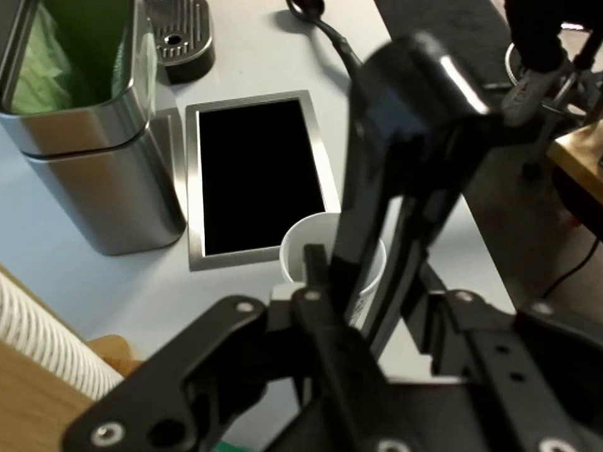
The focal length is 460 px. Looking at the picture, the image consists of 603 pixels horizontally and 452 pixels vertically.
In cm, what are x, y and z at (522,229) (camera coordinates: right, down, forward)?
(73.3, 1.2, 157.8)

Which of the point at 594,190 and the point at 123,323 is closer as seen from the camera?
the point at 123,323

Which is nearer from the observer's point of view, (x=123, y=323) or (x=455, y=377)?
(x=455, y=377)

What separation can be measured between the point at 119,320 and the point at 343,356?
0.451 metres

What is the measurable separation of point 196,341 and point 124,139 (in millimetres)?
338

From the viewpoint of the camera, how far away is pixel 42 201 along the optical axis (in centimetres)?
58.5

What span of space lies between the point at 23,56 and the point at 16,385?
34.0 cm

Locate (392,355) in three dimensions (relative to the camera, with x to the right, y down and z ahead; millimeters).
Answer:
(90, 130, 466)

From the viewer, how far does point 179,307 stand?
19.54 inches

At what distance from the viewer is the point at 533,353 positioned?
11.9cm

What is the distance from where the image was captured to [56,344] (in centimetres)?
27.3

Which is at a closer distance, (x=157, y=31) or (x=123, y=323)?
(x=123, y=323)

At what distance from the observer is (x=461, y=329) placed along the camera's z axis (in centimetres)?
10.9

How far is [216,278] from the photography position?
0.516 m

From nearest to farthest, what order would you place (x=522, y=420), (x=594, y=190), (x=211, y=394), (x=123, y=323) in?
(x=522, y=420)
(x=211, y=394)
(x=123, y=323)
(x=594, y=190)

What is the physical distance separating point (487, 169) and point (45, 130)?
1630 millimetres

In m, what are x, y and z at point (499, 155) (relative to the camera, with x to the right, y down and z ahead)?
(0.734, -0.264, 1.768)

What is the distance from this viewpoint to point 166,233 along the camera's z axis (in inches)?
20.73

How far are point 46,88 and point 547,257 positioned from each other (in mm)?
1501

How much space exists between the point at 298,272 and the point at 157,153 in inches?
7.40

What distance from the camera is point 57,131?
0.373 m

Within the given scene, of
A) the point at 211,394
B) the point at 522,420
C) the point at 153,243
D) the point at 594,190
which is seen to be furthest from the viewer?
the point at 594,190

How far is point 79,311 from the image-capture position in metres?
0.495
